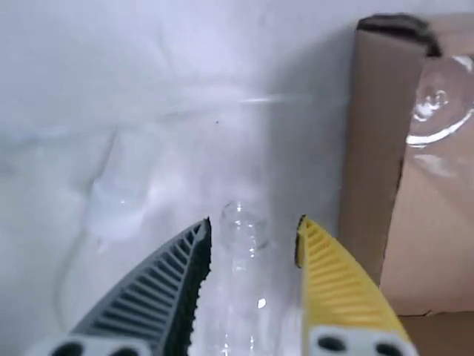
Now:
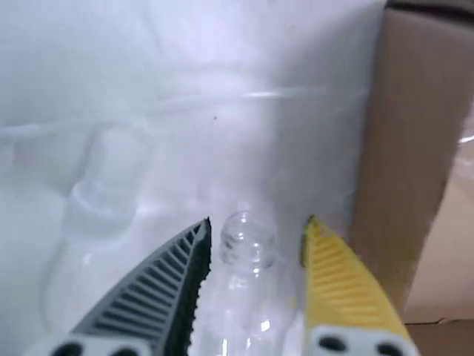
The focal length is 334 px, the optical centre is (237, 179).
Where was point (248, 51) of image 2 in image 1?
[243, 64]
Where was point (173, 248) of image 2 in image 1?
on the gripper
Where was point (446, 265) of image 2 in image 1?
[425, 254]
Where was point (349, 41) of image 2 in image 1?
[327, 56]
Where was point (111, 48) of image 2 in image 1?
[129, 63]
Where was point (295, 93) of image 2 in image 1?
[284, 99]
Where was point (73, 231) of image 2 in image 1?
[90, 223]
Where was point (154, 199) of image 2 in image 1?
[162, 194]
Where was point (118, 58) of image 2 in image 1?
[134, 71]
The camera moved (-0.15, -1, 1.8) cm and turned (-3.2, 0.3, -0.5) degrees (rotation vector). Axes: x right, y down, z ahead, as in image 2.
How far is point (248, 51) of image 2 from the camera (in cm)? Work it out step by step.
Match in image 1: (243, 64)
Lens distortion: small
With the camera's turn undone = (243, 64) rotated by (3.2, -0.3, 0.5) degrees = (242, 43)
Parallax in y = 43 - 51 = -8 px, too small to triangulate
Estimated depth ≈ 10.7 cm
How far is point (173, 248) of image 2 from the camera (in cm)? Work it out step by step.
Match in image 1: it moves with the camera, so can't triangulate
Estimated depth ≈ 11.2 cm
